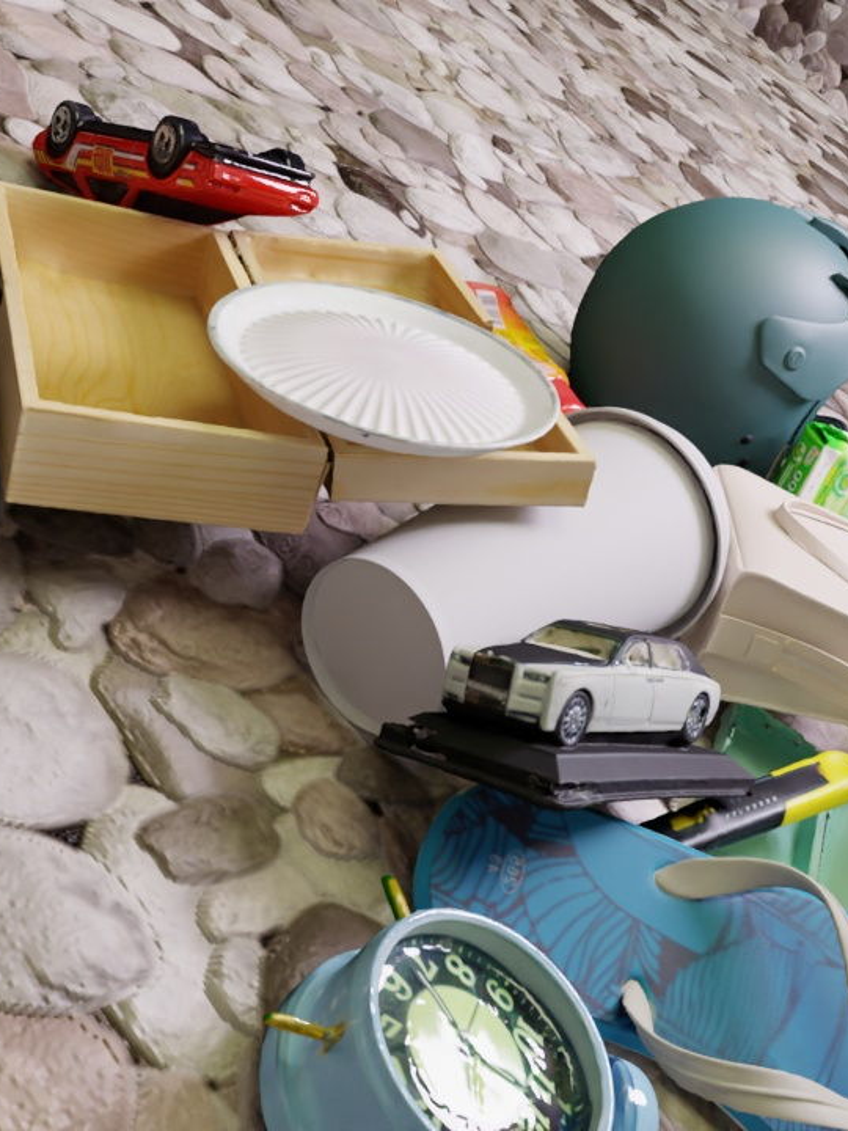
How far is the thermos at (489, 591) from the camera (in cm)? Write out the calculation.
Opposite edges: (301, 635), (725, 495)
Physical span across the view ≈ 21.7 cm
Apparent span = √((725 - 301)² + (635 - 495)²) = 447 px
Focal length ≈ 1440 px
Depth = focal length · physical span / apparent span = 1440 · 21.7 / 447 = 69.9 cm
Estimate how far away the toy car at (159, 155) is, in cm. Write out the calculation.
Opposite edges: (36, 135), (318, 200)
Physical span across the view ≈ 16.0 cm
Apparent span = √((318 - 36)² + (200 - 135)²) = 289 px
Depth = focal length · physical span / apparent span = 1440 · 16.0 / 289 = 79.7 cm
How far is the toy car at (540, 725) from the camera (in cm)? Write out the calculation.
Opposite edges: (381, 725), (709, 725)
Physical span across the view ≈ 14.2 cm
Apparent span = 709 - 381 = 328 px
Depth = focal length · physical span / apparent span = 1440 · 14.2 / 328 = 62.3 cm
